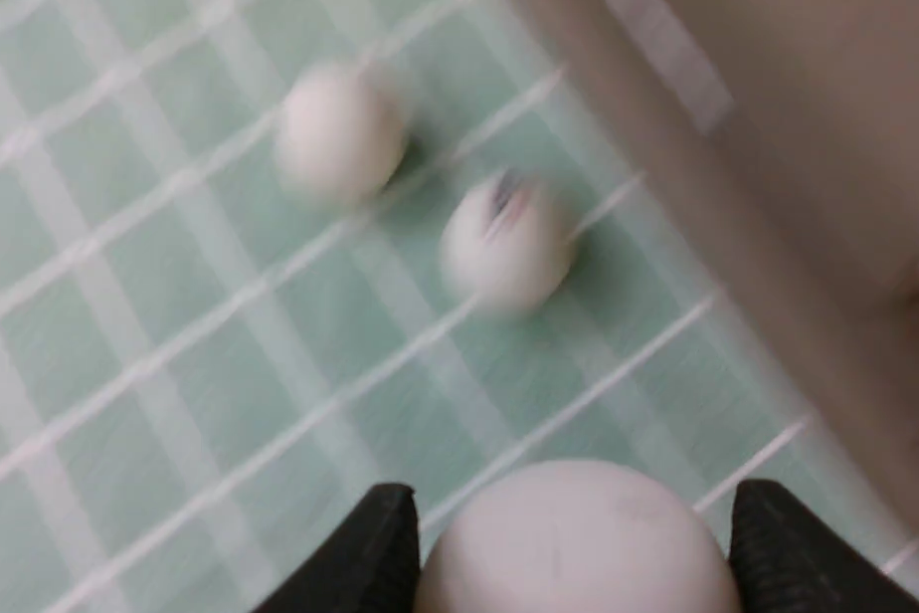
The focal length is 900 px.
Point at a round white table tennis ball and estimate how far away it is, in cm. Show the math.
Pixel: (575, 572)
Edges: (428, 559), (723, 559)
Span in pixels = 723 − 428 = 295 px
Actual span ≈ 3.4 cm
Depth = focal length × actual span ÷ span in pixels = 900 × 3.4 ÷ 295 = 10.4 cm
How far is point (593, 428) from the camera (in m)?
0.269
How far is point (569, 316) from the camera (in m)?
0.276
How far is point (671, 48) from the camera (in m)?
0.291
